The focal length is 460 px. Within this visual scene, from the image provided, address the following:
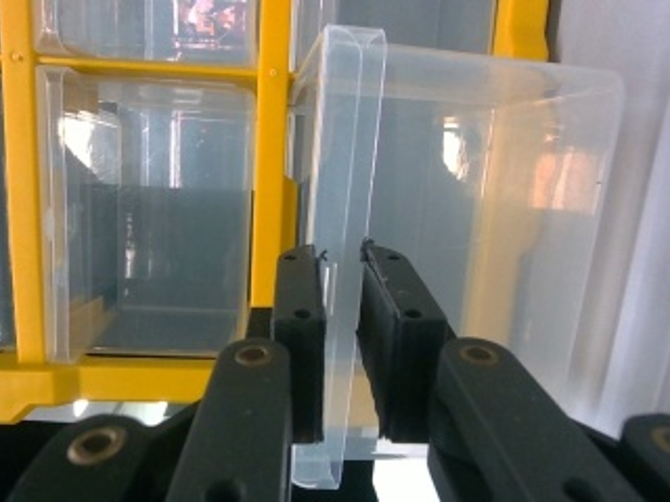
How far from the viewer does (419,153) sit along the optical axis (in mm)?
190

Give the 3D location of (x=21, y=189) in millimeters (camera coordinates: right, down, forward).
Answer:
(-119, -23, 163)

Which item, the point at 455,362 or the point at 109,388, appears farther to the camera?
the point at 109,388

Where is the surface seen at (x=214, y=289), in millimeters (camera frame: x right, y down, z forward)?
(-52, 17, 192)

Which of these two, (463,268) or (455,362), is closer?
(455,362)

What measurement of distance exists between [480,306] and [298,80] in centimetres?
12.0

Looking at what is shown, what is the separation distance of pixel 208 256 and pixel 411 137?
98 millimetres

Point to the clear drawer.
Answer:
(453, 210)

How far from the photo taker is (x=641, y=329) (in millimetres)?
147

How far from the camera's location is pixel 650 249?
0.145m

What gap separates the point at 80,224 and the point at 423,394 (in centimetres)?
15.1

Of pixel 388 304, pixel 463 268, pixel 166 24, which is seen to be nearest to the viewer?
pixel 388 304

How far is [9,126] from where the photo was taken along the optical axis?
0.527 feet

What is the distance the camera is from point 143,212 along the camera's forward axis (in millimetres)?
184

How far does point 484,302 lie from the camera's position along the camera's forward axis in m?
0.198

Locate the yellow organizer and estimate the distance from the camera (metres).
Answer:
(15, 210), 0.164 metres

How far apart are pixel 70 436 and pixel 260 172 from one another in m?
0.131

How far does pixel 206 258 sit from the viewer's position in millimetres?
190

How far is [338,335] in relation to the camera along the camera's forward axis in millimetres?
100
